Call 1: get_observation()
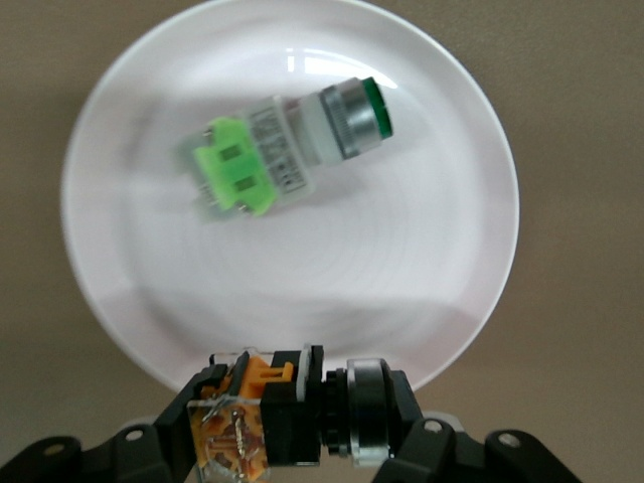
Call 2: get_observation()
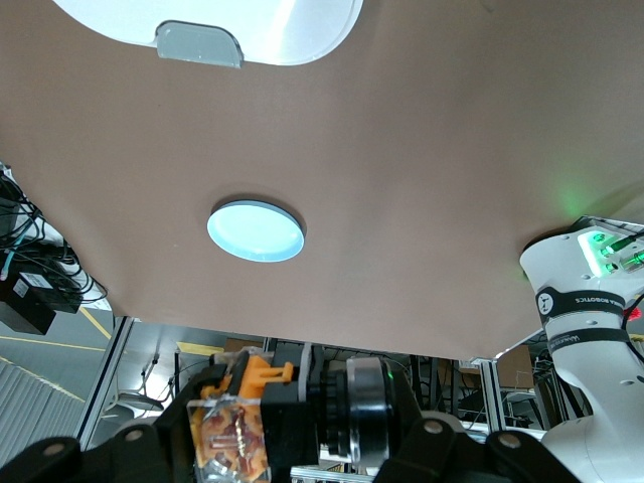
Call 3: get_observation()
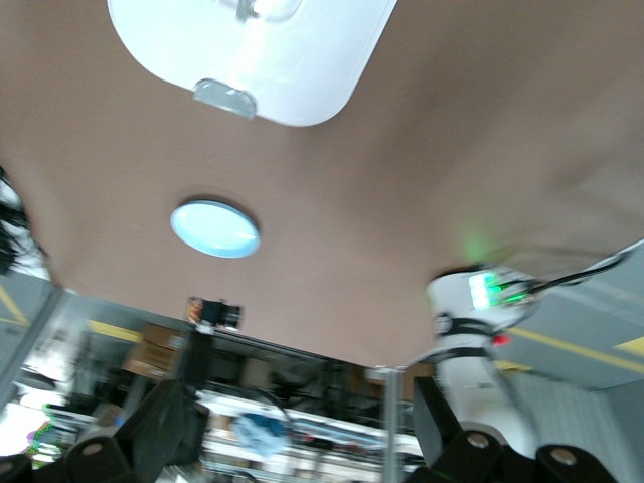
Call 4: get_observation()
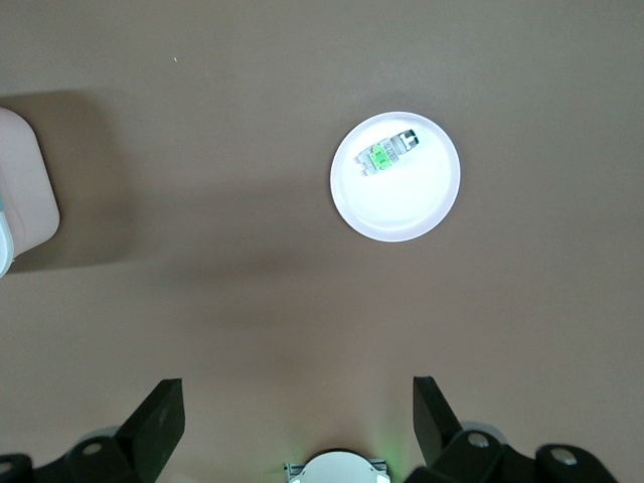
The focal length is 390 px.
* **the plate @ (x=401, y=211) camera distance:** 0.580 metres
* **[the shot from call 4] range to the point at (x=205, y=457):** 0.720 metres
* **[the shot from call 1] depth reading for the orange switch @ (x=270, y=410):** 0.118 metres
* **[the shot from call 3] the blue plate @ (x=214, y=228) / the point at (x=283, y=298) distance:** 0.333 metres
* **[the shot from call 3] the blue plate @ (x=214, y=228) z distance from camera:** 0.872 metres
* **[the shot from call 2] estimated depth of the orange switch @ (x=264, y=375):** 0.133 metres
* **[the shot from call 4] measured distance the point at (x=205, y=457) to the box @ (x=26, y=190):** 0.543 metres
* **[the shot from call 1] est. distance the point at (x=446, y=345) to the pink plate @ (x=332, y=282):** 0.061 metres
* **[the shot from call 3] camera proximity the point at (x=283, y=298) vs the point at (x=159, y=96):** the point at (x=159, y=96)
